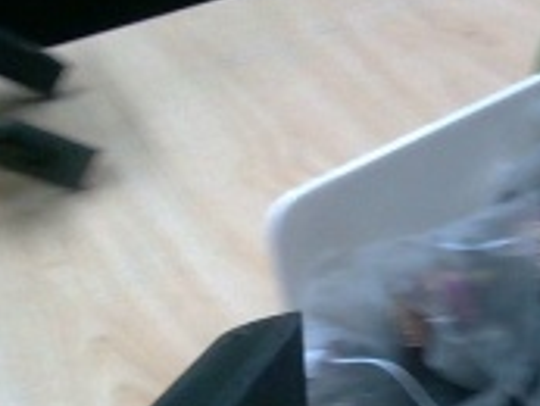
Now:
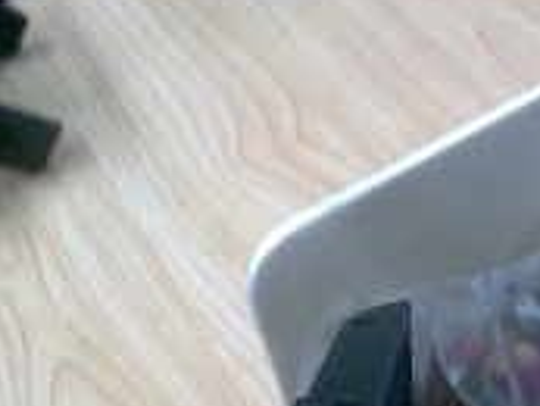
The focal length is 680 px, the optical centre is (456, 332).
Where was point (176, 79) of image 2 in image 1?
[192, 117]
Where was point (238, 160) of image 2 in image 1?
[244, 182]
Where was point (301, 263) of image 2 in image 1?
[305, 218]
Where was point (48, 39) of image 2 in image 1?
[87, 83]
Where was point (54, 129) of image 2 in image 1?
[91, 154]
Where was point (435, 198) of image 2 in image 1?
[396, 180]
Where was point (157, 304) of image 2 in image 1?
[177, 293]
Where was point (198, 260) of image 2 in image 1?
[211, 260]
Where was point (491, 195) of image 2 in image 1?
[435, 182]
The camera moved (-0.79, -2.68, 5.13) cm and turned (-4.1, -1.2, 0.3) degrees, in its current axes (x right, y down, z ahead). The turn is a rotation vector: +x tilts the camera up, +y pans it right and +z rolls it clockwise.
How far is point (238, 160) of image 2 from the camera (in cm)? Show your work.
Match in image 1: (244, 182)
Lens distortion: small
With the camera's turn undone = (244, 182) rotated by (4.1, 1.2, -0.3) degrees = (255, 132)
Parallax in y = 132 − 160 = -28 px
Pixels from centre = 132 − 332 = -200 px
Depth = (focal length × move down − pixels from centre × move ahead) / parallax = (680 × (-2.68) − (-200) × 5.13) / (-28) = (-1822.4 − (-1026)) / (-28) = -796.4 / (-28) = 28.4 cm
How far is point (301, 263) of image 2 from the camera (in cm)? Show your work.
Match in image 1: (305, 218)
Lens distortion: small
With the camera's turn undone = (305, 218) rotated by (4.1, 1.2, -0.3) degrees = (317, 169)
Parallax in y = 169 − 263 = -94 px
Pixels from centre = 169 − 332 = -163 px
Depth = (focal length × move down − pixels from centre × move ahead) / parallax = (680 × (-2.68) − (-163) × 5.13) / (-94) = (-1822.4 − (-836.19)) / (-94) = -986.21 / (-94) = 10.5 cm
